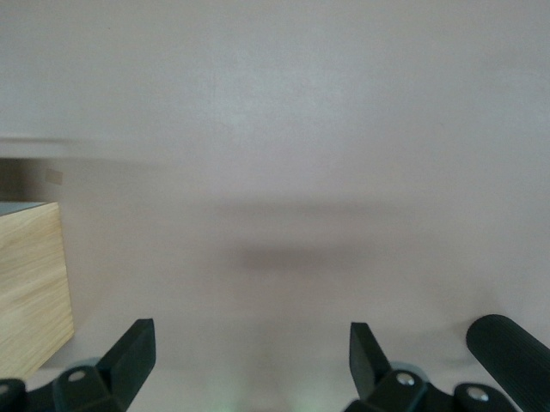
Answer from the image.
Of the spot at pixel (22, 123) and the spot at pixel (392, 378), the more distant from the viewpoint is the spot at pixel (22, 123).
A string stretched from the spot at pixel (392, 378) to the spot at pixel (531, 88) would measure 59 centimeters.
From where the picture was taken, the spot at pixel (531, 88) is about 51 centimeters away.
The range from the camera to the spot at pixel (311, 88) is 52 centimeters.
